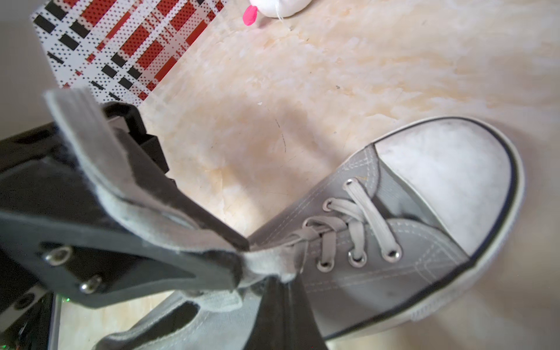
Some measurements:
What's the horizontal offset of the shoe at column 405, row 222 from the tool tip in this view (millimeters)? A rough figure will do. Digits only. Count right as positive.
60

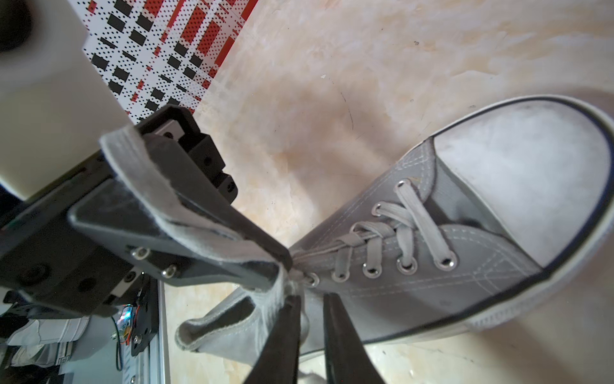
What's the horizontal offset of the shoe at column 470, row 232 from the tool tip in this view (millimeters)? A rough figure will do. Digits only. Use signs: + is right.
70

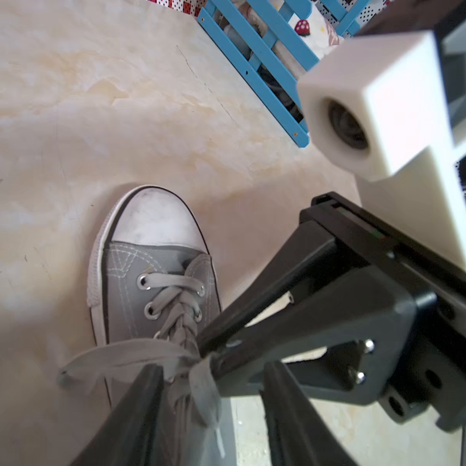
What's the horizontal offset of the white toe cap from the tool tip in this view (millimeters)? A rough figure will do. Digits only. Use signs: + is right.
-37

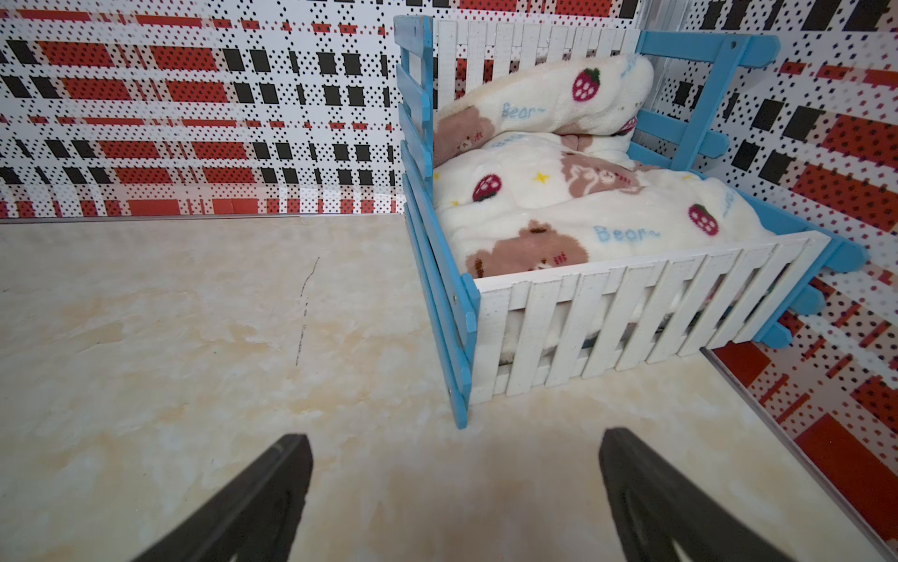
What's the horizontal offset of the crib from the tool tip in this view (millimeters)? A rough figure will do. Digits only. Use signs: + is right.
228

